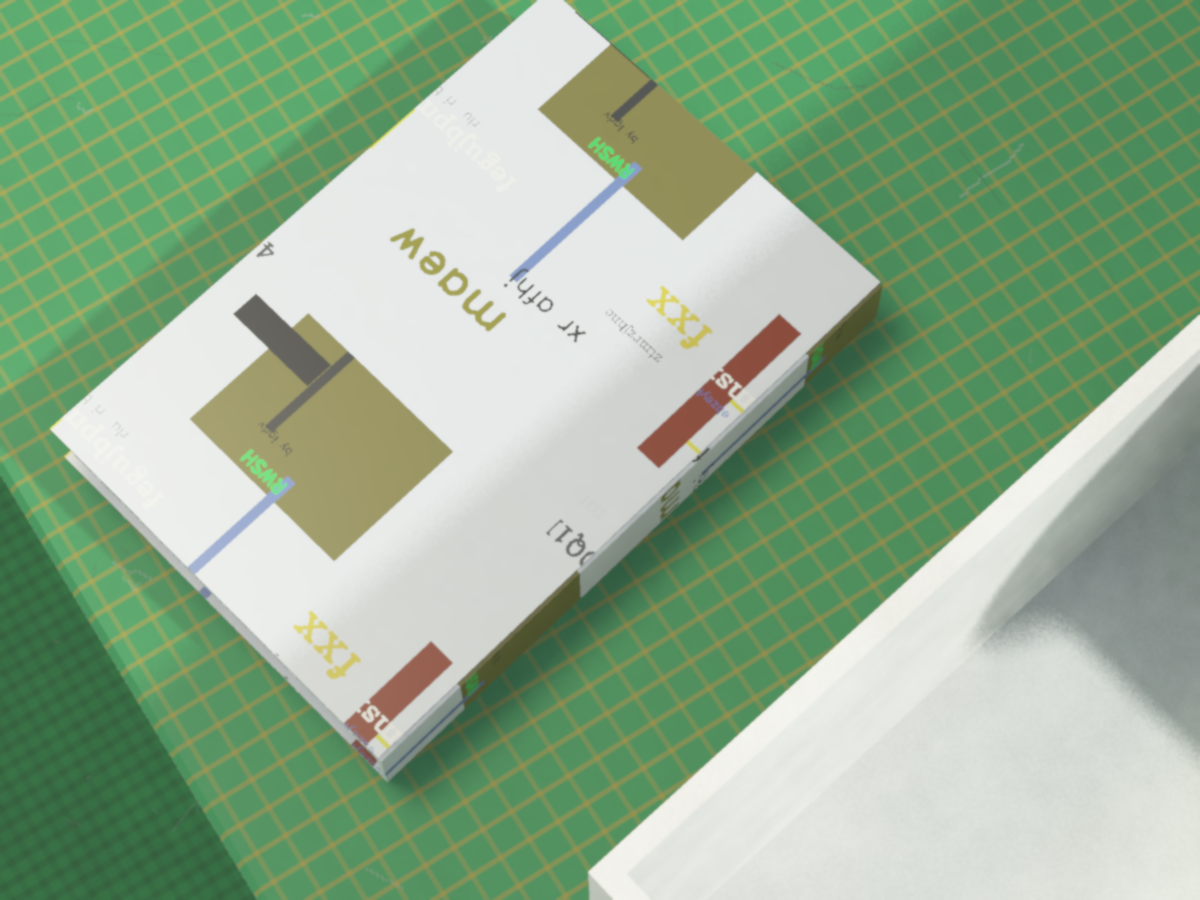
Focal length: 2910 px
Prompt: Need depth of the book @ x=468, y=379 from the camera. (Unit: centimetres) Use a full sentence.
Response: Looking through the camera, the book @ x=468, y=379 is about 74.1cm away.

Prompt: Please tell me the depth of the surface at x=46, y=474 as seen from the camera. (Unit: centimetres) Use a full sentence.
Response: The z-distance from the camera to the surface at x=46, y=474 is 75.6cm.

Prompt: Work out how much farther the surface at x=756, y=847 lies from the camera than the surface at x=633, y=844 does. (Unit: centimetres) Use a full sentence.
Response: Behind the surface at x=633, y=844, at a greater camera distance, sits the surface at x=756, y=847, by 11.0cm.

Prompt: At what distance from the camera does the surface at x=740, y=270 appear? (Unit: centimetres) Use a full sentence.
Response: The depth of the surface at x=740, y=270 is 75.1cm.

Prompt: depth from camera for the surface at x=783, y=620
(Unit: centimetres) Use a full sentence.
Response: In camera coordinates, the surface at x=783, y=620 has a depth of 74.1cm.

Prompt: Could you estimate how far the surface at x=780, y=437 is from the camera? (Unit: centimetres) Use a full sentence.
Response: The surface at x=780, y=437 has a depth from the camera of 75.8cm.

Prompt: Camera-to-surface at x=736, y=894 range? (Unit: centimetres) Use a full sentence.
Response: Relative to the camera, the surface at x=736, y=894 sits at a depth of 71.3cm.

